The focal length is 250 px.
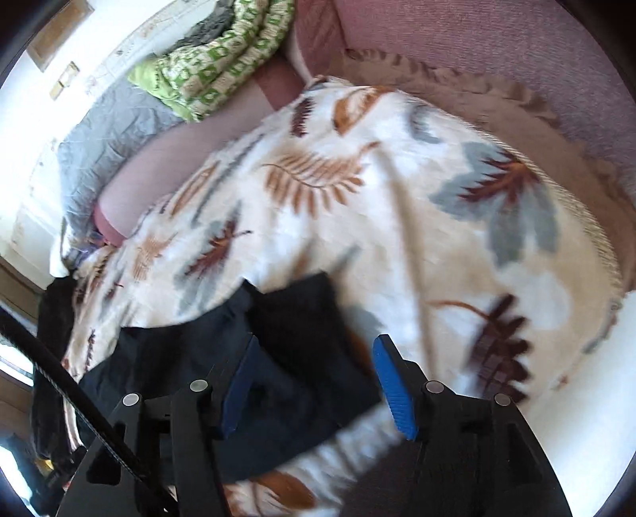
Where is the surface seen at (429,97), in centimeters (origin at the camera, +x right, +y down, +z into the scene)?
(18.7, -28.7, 28.8)

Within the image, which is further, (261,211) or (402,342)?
(261,211)

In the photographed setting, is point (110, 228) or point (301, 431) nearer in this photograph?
point (301, 431)

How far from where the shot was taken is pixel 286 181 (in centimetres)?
29.3

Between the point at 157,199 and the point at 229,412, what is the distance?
73.3 centimetres

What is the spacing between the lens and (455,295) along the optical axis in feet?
0.472

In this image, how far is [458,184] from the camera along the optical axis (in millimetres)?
181

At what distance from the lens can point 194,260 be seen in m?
0.316

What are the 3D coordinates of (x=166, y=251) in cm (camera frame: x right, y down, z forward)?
(-26.1, -4.0, 37.5)

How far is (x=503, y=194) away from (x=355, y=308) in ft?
0.530

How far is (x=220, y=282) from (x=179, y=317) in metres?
0.080

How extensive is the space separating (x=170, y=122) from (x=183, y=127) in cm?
4.2

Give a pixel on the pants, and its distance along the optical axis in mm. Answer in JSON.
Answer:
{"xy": [294, 358], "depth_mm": 163}

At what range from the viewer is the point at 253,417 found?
0.519 feet

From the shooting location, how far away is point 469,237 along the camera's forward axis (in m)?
0.155

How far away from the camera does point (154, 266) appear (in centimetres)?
37.4

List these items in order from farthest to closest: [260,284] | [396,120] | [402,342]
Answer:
[396,120] > [260,284] > [402,342]

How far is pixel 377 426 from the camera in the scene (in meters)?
0.133
